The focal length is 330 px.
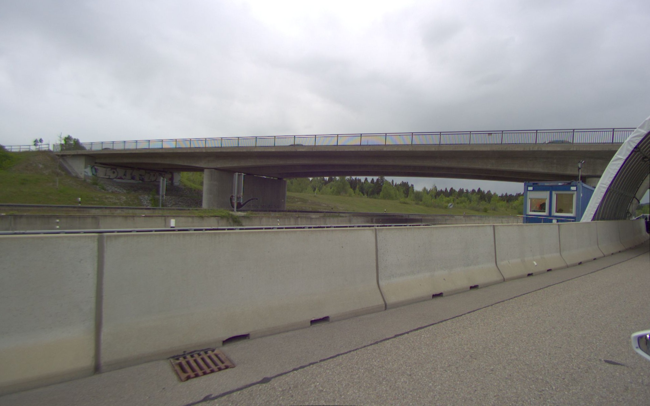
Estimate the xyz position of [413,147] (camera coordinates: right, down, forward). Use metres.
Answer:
(8.01, -5.20, 30.99)

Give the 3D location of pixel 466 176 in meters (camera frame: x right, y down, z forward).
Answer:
(16.89, -3.36, 40.63)

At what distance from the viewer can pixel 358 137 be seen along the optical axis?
109 ft

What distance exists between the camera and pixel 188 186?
6198 cm

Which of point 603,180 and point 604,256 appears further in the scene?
point 603,180

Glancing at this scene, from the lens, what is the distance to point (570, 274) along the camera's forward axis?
25.7 ft

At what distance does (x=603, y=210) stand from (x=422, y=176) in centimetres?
2804

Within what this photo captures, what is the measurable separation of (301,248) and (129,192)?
5273 centimetres

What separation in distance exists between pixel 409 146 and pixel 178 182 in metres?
46.8

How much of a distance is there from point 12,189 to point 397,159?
131 feet

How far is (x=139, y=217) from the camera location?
19.7 metres

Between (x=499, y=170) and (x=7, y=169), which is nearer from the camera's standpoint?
(x=499, y=170)

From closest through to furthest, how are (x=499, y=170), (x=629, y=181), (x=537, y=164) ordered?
1. (x=629, y=181)
2. (x=537, y=164)
3. (x=499, y=170)

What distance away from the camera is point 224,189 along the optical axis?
4404 centimetres

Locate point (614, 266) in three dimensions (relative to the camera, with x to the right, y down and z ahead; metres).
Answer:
(7.91, 1.61, 9.19)

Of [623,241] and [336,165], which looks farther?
[336,165]

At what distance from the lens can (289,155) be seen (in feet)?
126

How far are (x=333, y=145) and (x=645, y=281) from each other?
28.7 m

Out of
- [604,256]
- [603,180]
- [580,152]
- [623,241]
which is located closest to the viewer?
[604,256]

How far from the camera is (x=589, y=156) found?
27.5m

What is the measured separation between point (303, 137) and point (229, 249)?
32740 millimetres

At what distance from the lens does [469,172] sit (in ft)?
118

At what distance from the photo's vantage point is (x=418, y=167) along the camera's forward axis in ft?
124
